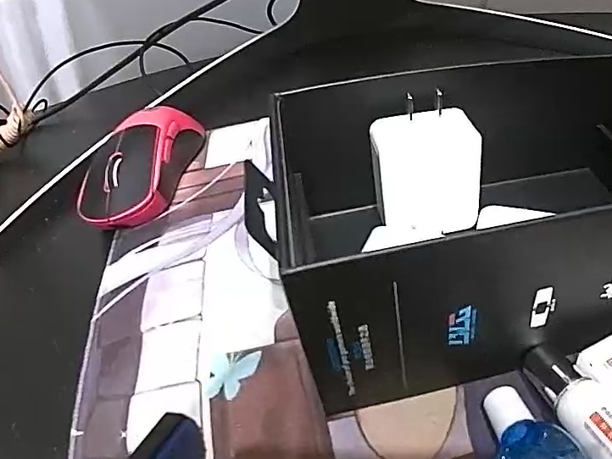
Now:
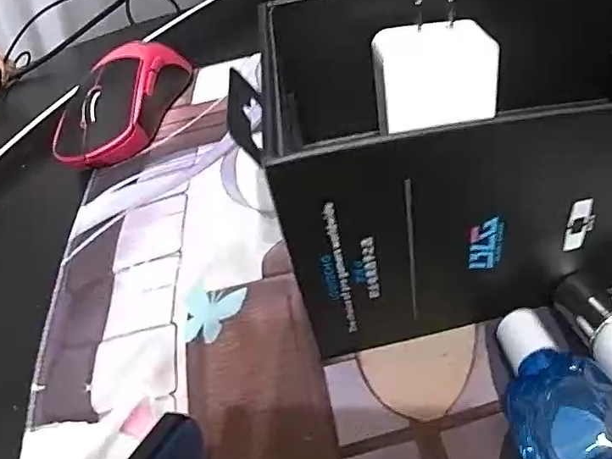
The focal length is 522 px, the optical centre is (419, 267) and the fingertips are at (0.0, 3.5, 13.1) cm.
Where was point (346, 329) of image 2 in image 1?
[346, 392]
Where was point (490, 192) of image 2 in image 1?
[467, 285]
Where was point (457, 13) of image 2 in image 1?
[445, 102]
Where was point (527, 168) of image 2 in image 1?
[500, 263]
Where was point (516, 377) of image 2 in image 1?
[499, 444]
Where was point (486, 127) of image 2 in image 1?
[464, 238]
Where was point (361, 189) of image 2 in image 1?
[359, 289]
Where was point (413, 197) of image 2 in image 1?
[399, 296]
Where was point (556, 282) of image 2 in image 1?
[524, 352]
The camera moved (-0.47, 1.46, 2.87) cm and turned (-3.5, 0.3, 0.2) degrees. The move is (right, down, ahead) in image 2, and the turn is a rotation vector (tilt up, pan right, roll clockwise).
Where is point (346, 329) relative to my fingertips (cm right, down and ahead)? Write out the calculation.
In image 1: (346, 392)
Lens distortion: too large to triangulate
Depth ≈ 14.7 cm
Right of the camera = (x − centre x) × depth / focal length = (346 − 419) × 14.7 / 522 = -2.1 cm
Down from the camera = (y − centre y) × depth / focal length = (329 − 267) × 14.7 / 522 = 1.7 cm
Offset = (right, down, depth) − fingertips = (-2.1, 1.7, 14.7) − (0.0, 3.5, 13.1) = (-2.1, -1.8, 1.6) cm
Between the fingers? no
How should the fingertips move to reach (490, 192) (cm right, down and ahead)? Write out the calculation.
In image 1: (467, 285)
Lens distortion: small
Corrected for the turn = (467, 285) rotated by (3.5, -0.3, -0.2) degrees = (464, 253)
Shift in y = 253 − 192 = 61 px
Pixels from centre = 253 − 267 = -14 px
Depth = (focal length × move down − pixels from centre × move ahead) / shift = (522 × 1.46 − (-14) × 2.87) / 61 = (762.12 − (-40.18)) / 61 = 802.3 / 61 = 13.2 cm
Right of the camera = (x − centre x) × depth / focal length = (490 − 419) × 13.2 / 522 = 1.8 cm
Down from the camera = (y − centre y) × depth / focal length = (192 − 267) × 13.2 / 522 = -1.9 cm
Offset = (right, down, depth) − fingertips = (1.8, -1.9, 13.2) − (0.0, 3.5, 13.1) = (1.8, -5.4, 0.1) cm
Between the fingers? no
